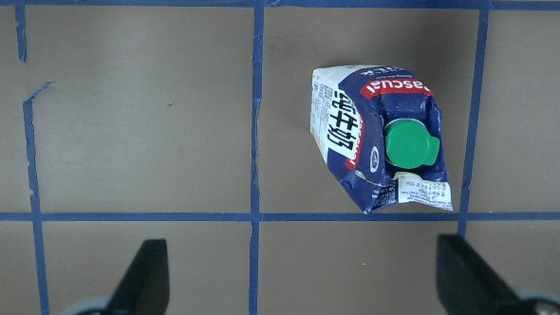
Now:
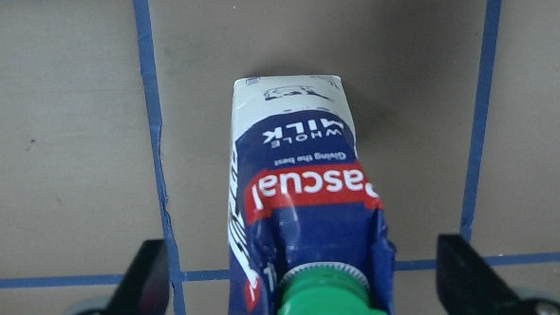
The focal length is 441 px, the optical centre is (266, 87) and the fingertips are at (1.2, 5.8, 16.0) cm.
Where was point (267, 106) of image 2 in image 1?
[353, 69]
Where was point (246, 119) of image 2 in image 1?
[340, 76]
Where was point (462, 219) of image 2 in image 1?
[463, 181]
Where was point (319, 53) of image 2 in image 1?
[369, 54]
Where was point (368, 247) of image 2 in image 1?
[427, 112]
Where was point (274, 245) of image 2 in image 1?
[381, 109]
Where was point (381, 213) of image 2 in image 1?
[432, 98]
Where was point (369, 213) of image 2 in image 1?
[427, 98]
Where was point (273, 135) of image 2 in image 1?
[368, 72]
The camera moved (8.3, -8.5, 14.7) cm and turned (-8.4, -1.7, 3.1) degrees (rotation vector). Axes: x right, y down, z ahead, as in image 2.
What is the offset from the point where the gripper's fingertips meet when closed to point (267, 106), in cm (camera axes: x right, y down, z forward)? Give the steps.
In image 1: (353, 69)
Lens distortion: small
Without the rotation = (353, 69) rotated by (8.4, 1.7, -3.1) degrees = (365, -2)
Shift in y = -2 − 106 = -108 px
Pixels from centre = -2 − 87 = -89 px
Depth = (focal length × move down − pixels from centre × move ahead) / shift = (441 × (-8.5) − (-89) × 14.7) / (-108) = (-3748.5 − (-1308.3)) / (-108) = -2440.2 / (-108) = 22.6 cm
Right of the camera = (x − centre x) × depth / focal length = (267 − 266) × 22.6 / 441 = 0.1 cm
Down from the camera = (y − centre y) × depth / focal length = (106 − 87) × 22.6 / 441 = 1.0 cm
From the fingertips = (right, down, depth) − fingertips = (0.1, 1.0, 22.6) − (1.2, 5.8, 16.0) = (-1.1, -4.8, 6.6) cm
Between the fingers? no
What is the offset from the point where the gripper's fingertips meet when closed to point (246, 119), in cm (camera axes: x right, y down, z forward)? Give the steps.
In image 1: (340, 76)
Lens distortion: small
Without the rotation = (340, 76) rotated by (8.4, 1.7, -3.1) degrees = (352, 6)
Shift in y = 6 − 119 = -113 px
Pixels from centre = 6 − 87 = -81 px
Depth = (focal length × move down − pixels from centre × move ahead) / shift = (441 × (-8.5) − (-81) × 14.7) / (-113) = (-3748.5 − (-1190.7)) / (-113) = -2557.8 / (-113) = 22.6 cm
Right of the camera = (x − centre x) × depth / focal length = (246 − 266) × 22.6 / 441 = -1.0 cm
Down from the camera = (y − centre y) × depth / focal length = (119 − 87) × 22.6 / 441 = 1.6 cm
From the fingertips = (right, down, depth) − fingertips = (-1.0, 1.6, 22.6) − (1.2, 5.8, 16.0) = (-2.2, -4.2, 6.6) cm
Between the fingers? no
